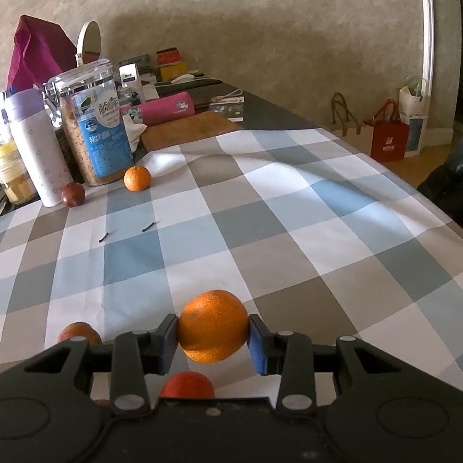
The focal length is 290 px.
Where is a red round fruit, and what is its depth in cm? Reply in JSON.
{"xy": [189, 384], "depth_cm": 15.5}
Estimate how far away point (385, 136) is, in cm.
164.9
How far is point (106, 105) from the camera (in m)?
0.348
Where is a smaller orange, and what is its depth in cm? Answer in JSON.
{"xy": [138, 176], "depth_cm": 37.1}
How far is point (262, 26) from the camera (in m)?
1.181
